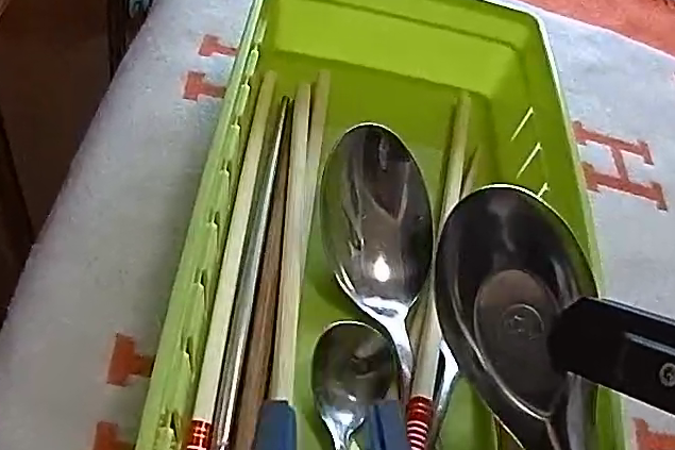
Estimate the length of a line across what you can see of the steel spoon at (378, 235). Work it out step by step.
True size ~ 7.0 cm
Edges: (368, 125), (389, 336)
Size in the image = sqrt((389 - 368)**2 + (336 - 125)**2) = 212 px
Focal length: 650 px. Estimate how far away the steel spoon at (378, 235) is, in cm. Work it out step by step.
Distance from the camera = focal length * true size / size in the image = 650 * 7.0 / 212 = 21.5 cm
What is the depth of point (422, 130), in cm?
26.5
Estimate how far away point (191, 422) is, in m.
0.174
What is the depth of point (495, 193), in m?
0.162
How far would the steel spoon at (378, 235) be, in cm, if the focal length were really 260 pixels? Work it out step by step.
Distance from the camera = focal length * true size / size in the image = 260 * 7.0 / 212 = 8.6 cm
